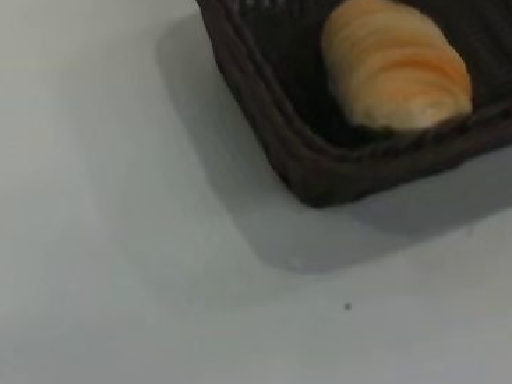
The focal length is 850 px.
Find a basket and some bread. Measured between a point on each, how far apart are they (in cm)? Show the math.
Basket: pixel (286, 133), depth ≈ 41.2 cm
Bread: pixel (394, 64), depth ≈ 46.4 cm
Offset in the image plane ≈ 7.9 cm
Depth offset = 46.4 - 41.2 = 5.2 cm
Total distance = √(offset in the image plane² + depth offset²) = √(7.9² + 5.2²) = 9.5 cm
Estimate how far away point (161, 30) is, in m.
0.57
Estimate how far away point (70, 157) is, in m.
0.52
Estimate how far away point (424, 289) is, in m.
0.49
